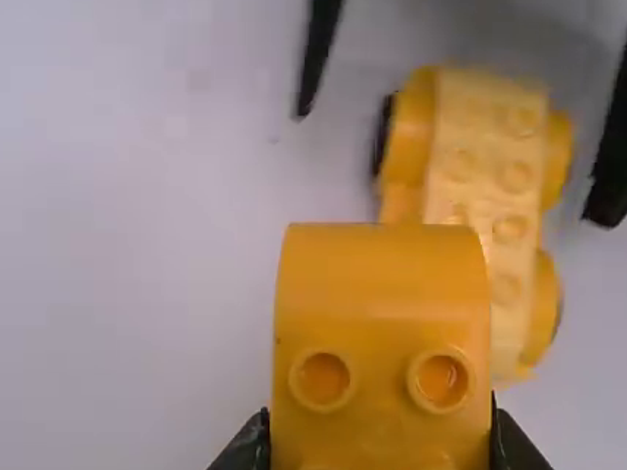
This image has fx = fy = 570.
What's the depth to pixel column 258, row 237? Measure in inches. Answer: 7.5 in
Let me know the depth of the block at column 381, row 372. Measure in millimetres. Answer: 82 mm
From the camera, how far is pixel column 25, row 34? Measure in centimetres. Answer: 20.6 cm
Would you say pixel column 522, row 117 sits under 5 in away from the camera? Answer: no
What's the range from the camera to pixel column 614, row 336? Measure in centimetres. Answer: 18.6 cm
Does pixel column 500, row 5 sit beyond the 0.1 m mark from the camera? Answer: yes
